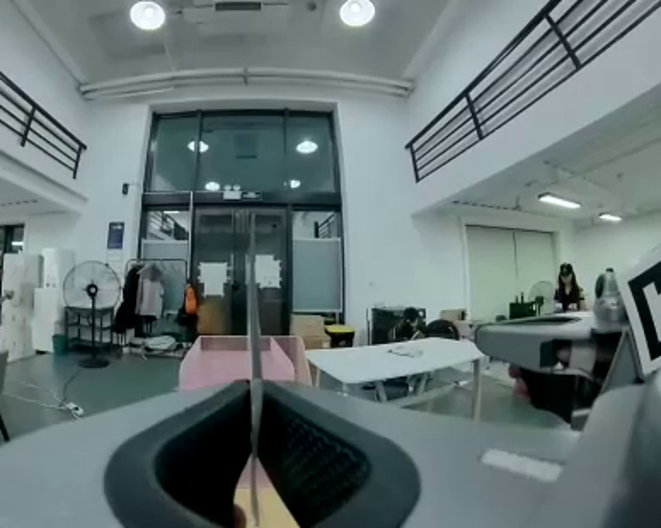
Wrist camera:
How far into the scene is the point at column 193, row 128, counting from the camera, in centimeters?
Around 381.1 cm.
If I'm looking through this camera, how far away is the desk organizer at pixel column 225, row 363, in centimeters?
I'd estimate 65.3 cm.
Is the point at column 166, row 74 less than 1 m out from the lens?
nope
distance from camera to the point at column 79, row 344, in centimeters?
253.3 cm.
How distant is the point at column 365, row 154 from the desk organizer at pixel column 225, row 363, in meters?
Estimated: 4.423 m.
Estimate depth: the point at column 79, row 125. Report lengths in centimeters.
Roughly 261.8 cm.
